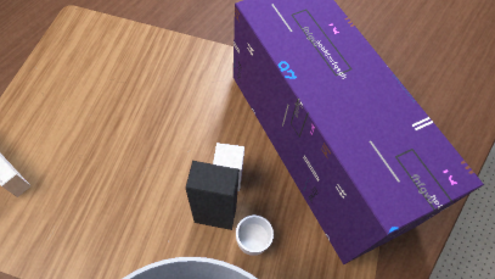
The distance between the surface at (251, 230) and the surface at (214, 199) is 0.08 m.
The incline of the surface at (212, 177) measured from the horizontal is 0 degrees.
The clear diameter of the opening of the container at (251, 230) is 0.03 m.
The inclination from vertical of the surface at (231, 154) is 90 degrees.
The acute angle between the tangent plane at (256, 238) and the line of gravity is 90 degrees.
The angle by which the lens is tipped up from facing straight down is 28 degrees.
